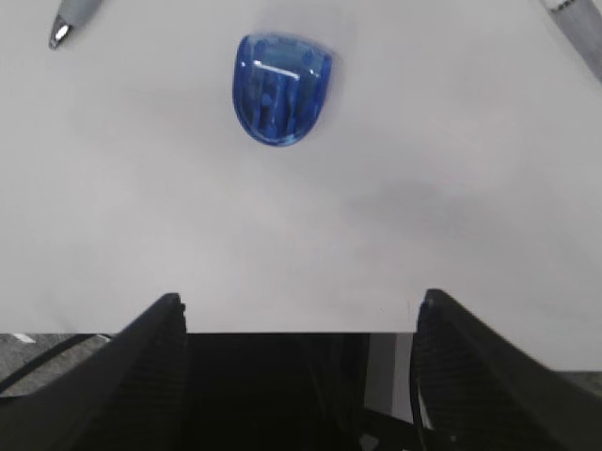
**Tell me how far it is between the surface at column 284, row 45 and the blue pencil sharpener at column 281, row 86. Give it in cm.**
~1.6 centimeters

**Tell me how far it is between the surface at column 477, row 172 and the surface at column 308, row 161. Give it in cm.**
~7.5 centimeters

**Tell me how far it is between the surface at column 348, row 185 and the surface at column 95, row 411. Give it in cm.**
~15.9 centimeters

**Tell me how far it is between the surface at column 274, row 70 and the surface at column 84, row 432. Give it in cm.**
~14.3 centimeters

